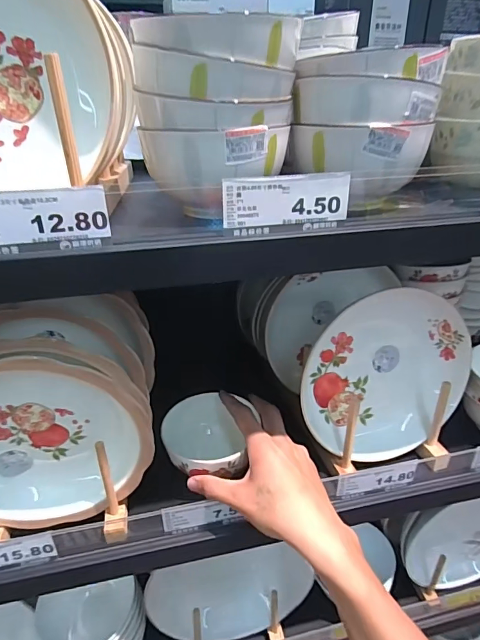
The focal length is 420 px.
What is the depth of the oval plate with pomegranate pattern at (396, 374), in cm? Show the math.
Edges: (387, 289), (387, 460)
Actual span ~ 19.3 cm
Span in pixels = 460 - 289 = 171 px
Depth = focal length * actual span / span in pixels = 420 * 19.3 / 171 = 47.4 cm
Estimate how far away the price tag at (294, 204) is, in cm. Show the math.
Edges: (222, 204), (349, 197)
Actual span ~ 8.9 cm
Span in pixels = sqrt((349 - 222)**2 + (204 - 197)**2) = 127 px
Depth = focal length * actual span / span in pixels = 420 * 8.9 / 127 = 29.4 cm
